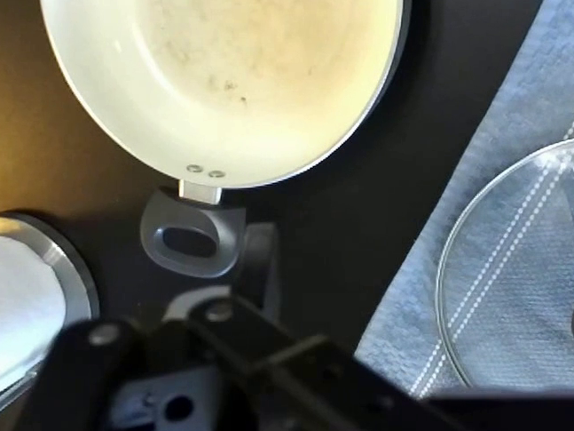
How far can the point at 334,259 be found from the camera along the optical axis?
542 millimetres

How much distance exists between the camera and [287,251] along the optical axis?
1.827 feet

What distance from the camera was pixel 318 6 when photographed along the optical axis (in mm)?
473

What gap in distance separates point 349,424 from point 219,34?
1.516 ft

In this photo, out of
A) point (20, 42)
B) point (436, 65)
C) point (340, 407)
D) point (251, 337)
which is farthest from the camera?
point (20, 42)

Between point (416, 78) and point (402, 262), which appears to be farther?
point (402, 262)

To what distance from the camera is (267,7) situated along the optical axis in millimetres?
488

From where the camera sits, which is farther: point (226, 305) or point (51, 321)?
point (51, 321)

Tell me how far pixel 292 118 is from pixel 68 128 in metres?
0.224

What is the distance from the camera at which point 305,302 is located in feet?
1.854

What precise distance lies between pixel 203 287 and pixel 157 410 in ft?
1.590

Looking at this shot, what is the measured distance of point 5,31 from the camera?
23.25 inches

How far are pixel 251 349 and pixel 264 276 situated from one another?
26 millimetres

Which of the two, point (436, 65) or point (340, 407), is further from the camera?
point (436, 65)

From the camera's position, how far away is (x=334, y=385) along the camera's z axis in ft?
0.294

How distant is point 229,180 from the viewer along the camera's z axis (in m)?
0.483

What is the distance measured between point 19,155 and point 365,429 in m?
0.612

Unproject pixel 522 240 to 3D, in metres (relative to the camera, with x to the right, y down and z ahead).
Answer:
(0.174, 0.018, 0.472)

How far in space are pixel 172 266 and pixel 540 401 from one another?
1.411 feet

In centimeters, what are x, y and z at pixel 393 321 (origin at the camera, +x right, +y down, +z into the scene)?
(8.7, 8.6, 52.9)

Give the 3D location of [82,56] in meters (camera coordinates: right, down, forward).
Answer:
(-0.154, -0.120, 0.500)

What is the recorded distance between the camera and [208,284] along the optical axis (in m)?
0.592

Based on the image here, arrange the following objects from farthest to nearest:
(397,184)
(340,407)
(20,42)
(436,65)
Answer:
(20,42) → (397,184) → (436,65) → (340,407)
